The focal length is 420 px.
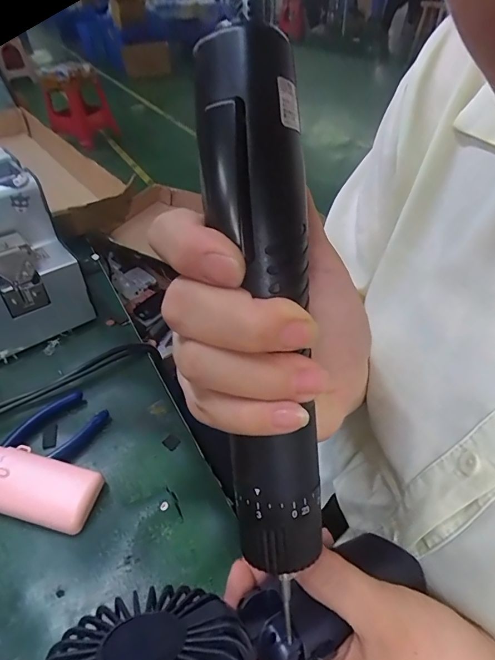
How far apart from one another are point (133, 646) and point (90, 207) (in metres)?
0.532

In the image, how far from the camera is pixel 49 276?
1.330 ft

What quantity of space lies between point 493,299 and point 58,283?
1.229 ft

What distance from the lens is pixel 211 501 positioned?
314mm

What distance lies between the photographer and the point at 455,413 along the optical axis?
21.2 centimetres

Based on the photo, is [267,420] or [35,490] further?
[35,490]

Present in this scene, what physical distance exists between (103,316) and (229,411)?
36.2cm

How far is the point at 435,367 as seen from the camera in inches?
8.69

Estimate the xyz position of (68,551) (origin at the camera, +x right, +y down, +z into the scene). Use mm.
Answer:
(-124, 153, 289)

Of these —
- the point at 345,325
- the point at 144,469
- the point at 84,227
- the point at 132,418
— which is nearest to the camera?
the point at 345,325

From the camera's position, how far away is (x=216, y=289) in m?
0.140

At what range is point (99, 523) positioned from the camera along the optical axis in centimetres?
30.1

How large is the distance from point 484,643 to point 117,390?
32.3 centimetres

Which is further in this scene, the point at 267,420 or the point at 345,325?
the point at 345,325

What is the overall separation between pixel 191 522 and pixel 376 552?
0.432ft

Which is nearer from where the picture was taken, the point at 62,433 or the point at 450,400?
the point at 450,400

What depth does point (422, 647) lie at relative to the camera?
0.170 metres

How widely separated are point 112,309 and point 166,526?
0.272 meters

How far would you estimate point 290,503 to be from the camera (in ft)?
0.514

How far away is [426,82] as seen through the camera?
0.233 m

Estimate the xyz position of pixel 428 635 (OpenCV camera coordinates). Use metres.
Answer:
(0.076, 0.128, 0.174)

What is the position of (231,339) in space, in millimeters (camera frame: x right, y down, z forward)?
(-5, 3, 137)

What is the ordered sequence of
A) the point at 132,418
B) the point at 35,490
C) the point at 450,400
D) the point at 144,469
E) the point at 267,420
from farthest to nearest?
the point at 132,418 → the point at 144,469 → the point at 35,490 → the point at 450,400 → the point at 267,420
